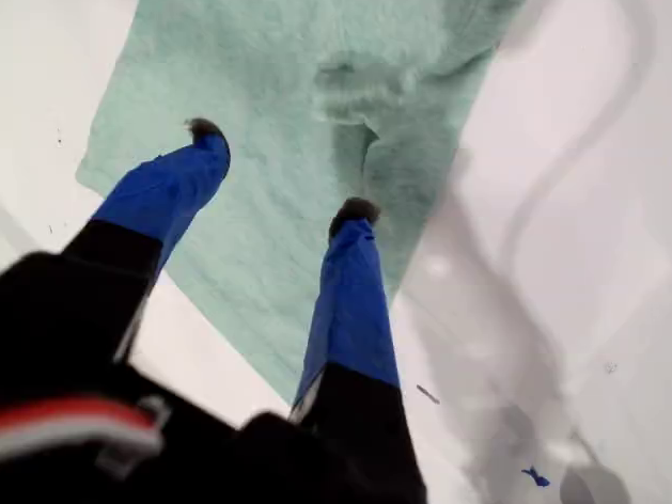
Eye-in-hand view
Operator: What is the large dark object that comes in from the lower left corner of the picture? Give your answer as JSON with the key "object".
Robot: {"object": "robot gripper"}
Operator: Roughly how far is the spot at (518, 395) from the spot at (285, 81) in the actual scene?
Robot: 20.8 centimetres
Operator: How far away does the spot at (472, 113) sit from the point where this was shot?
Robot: 24.5 centimetres
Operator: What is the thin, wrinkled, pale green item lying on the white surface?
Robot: It is a piece of fabric.
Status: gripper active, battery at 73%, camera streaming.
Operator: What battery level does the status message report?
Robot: 73%
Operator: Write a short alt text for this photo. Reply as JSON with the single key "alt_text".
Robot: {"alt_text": "A black robot gripper with blue-wrapped fingers reaching over a pale green cloth on a white surface"}
